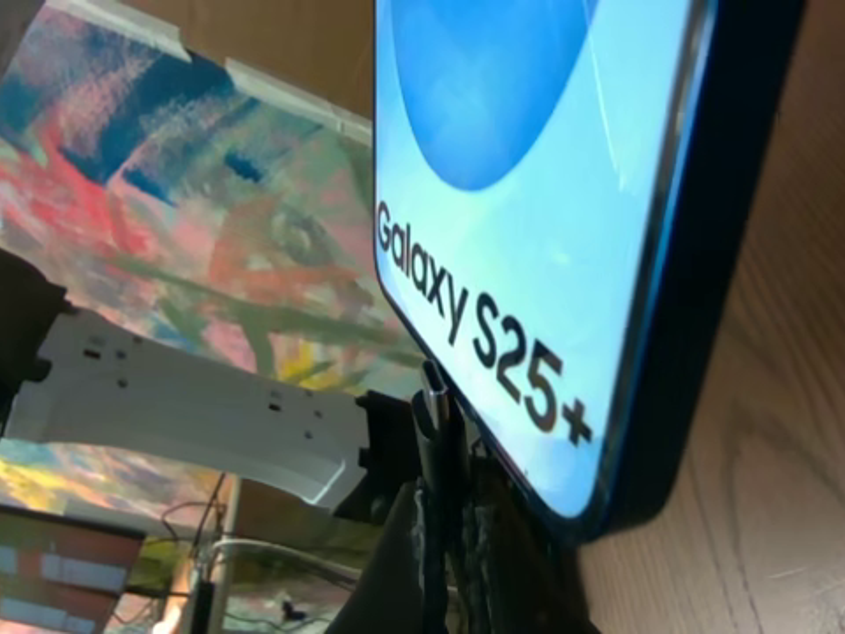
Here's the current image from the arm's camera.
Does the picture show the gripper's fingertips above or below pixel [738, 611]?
above
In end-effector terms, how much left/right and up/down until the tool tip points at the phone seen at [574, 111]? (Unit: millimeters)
right 13mm, up 66mm
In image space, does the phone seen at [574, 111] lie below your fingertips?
no
